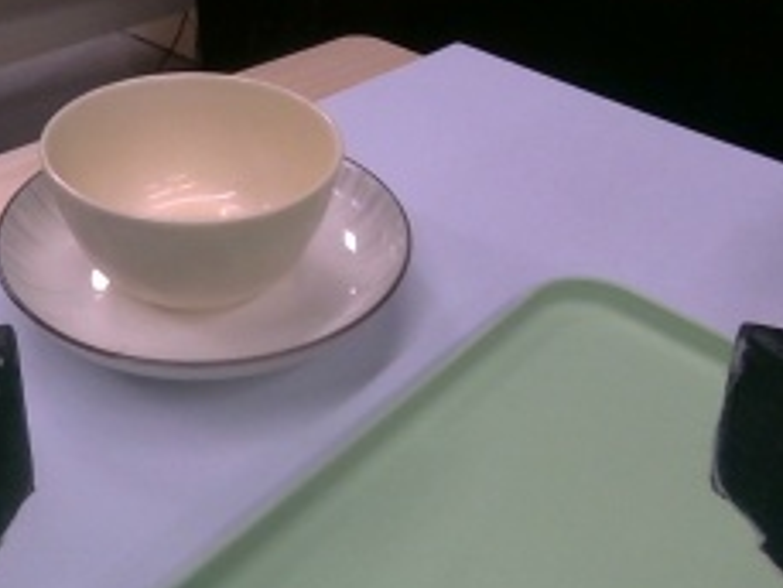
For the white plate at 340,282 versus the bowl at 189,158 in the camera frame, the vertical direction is down.
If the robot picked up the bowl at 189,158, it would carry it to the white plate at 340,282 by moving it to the right in the frame.
